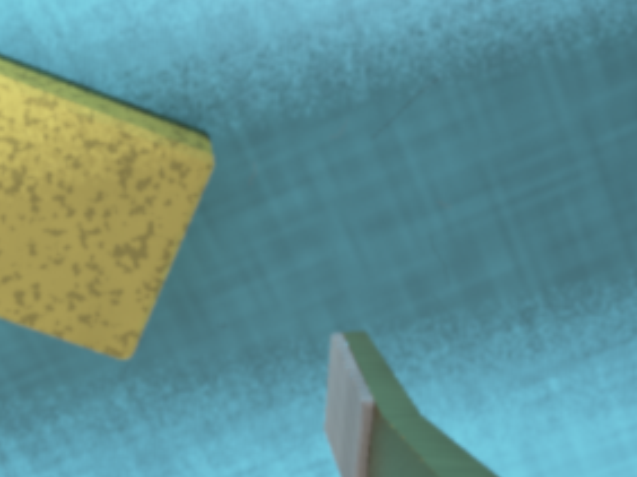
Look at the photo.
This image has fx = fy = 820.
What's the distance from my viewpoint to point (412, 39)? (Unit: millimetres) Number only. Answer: 244
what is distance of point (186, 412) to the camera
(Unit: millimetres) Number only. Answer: 283
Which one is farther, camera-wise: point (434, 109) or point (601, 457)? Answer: point (601, 457)
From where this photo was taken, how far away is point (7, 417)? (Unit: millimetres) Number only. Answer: 273
